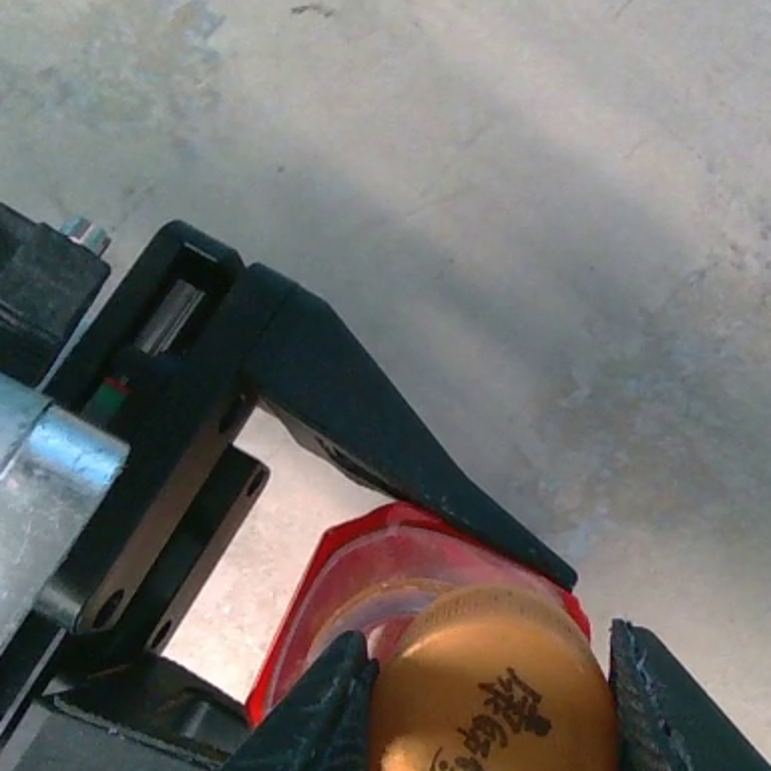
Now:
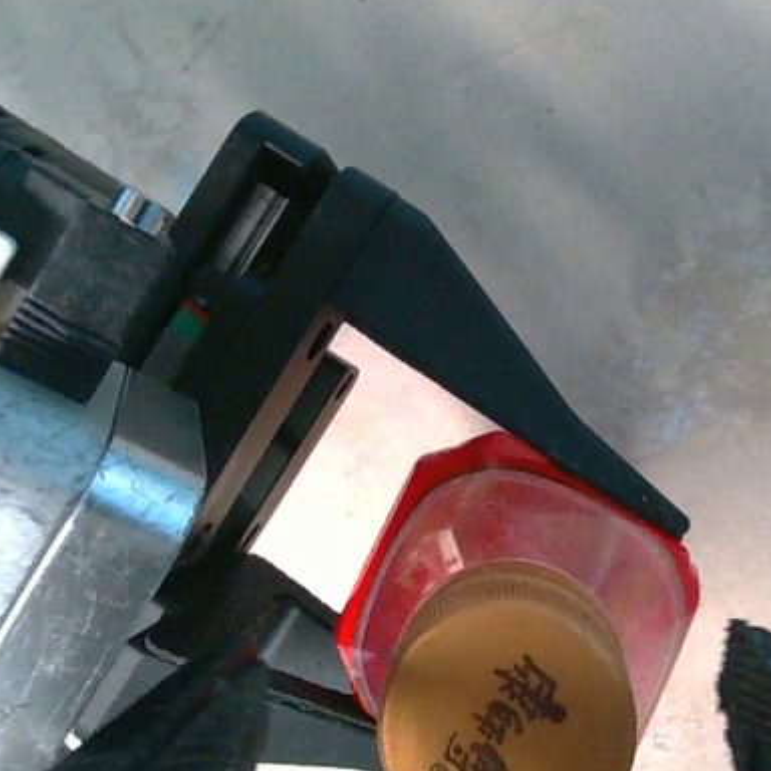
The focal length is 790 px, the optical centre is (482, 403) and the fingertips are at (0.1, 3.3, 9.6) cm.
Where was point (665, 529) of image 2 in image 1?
[554, 578]
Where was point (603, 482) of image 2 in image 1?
[495, 537]
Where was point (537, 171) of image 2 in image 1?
[441, 314]
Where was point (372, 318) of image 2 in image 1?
[278, 382]
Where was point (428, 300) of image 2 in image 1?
[328, 371]
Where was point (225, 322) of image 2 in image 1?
[144, 392]
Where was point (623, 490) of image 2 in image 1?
[514, 544]
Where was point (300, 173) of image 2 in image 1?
[214, 267]
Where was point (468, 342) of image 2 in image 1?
[363, 404]
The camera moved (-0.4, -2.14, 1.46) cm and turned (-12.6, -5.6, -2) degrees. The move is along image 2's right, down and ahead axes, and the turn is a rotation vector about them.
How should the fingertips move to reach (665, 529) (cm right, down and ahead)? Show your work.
Match in image 1: (554, 578)
Lens distortion: small
With the camera's turn undone = (554, 578) rotated by (12.6, 5.6, 2) degrees = (627, 406)
Parallax in y = 406 - 529 = -123 px
Pixels from centre = 406 - 403 = 3 px
Depth = (focal length · move down - pixels from centre · move ahead) / parallax = (790 · (-2.14) - 3 · 1.46) / (-123) = (-1690.6 - 4.38) / (-123) = -1694.98 / (-123) = 13.8 cm
Right of the camera = (x - centre x) · depth / focal length = (665 - 482) · 13.8 / 790 = 3.2 cm
Down from the camera = (y - centre y) · depth / focal length = (529 - 403) · 13.8 / 790 = 2.2 cm
Offset = (right, down, depth) - fingertips = (3.2, 2.2, 13.8) - (0.1, 3.3, 9.6) = (3.1, -1.1, 4.2) cm
Is that point where the fingertips would close? no
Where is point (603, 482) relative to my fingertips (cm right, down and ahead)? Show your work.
Match in image 1: (495, 537)
Lens distortion: small
With the camera's turn undone = (495, 537) rotated by (12.6, 5.6, 2) degrees = (571, 364)
Parallax in y = 364 - 482 = -118 px
Pixels from centre = 364 - 403 = -39 px
Depth = (focal length · move down - pixels from centre · move ahead) / parallax = (790 · (-2.14) - (-39) · 1.46) / (-118) = (-1690.6 - (-56.94)) / (-118) = -1633.66 / (-118) = 13.8 cm
Right of the camera = (x - centre x) · depth / focal length = (603 - 482) · 13.8 / 790 = 2.1 cm
Down from the camera = (y - centre y) · depth / focal length = (482 - 403) · 13.8 / 790 = 1.4 cm
Offset = (right, down, depth) - fingertips = (2.1, 1.4, 13.8) - (0.1, 3.3, 9.6) = (2.0, -1.9, 4.2) cm
Is that point where the fingertips would close? no
